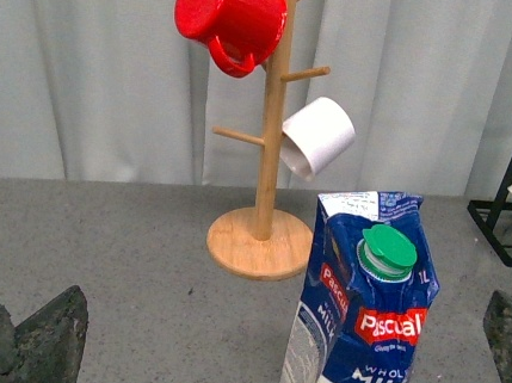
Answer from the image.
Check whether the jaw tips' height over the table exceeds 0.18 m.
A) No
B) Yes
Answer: B) Yes
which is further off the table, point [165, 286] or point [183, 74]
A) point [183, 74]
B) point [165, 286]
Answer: A) point [183, 74]
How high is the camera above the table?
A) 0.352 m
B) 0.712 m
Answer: A) 0.352 m
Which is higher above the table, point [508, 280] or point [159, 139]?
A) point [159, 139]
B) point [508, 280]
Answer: A) point [159, 139]
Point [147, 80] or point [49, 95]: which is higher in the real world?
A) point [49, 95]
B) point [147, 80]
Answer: B) point [147, 80]
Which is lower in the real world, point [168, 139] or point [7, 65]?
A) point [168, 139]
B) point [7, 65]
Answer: A) point [168, 139]
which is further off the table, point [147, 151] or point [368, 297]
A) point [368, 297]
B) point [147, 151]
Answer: A) point [368, 297]
